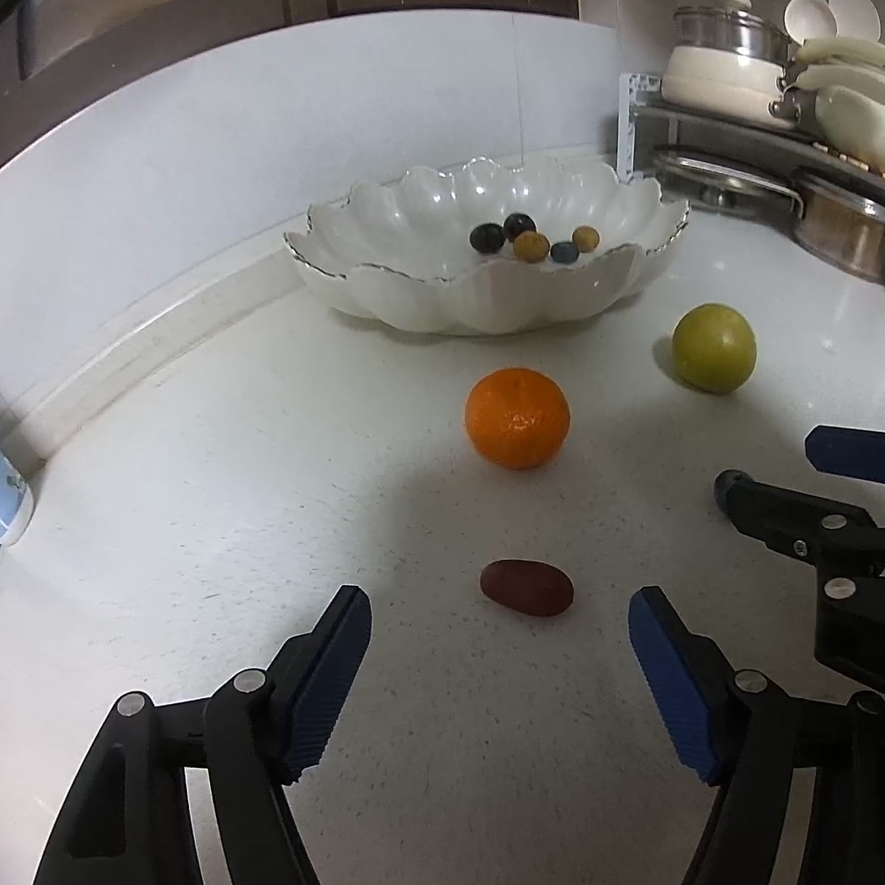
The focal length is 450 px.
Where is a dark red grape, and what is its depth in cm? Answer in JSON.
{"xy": [525, 587], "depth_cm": 15.0}
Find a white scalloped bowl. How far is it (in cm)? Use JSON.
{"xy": [387, 301], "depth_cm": 21.6}
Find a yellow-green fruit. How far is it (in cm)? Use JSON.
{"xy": [715, 349], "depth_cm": 20.2}
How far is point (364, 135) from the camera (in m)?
0.31
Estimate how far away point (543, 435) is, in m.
0.18
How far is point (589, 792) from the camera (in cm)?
11.4
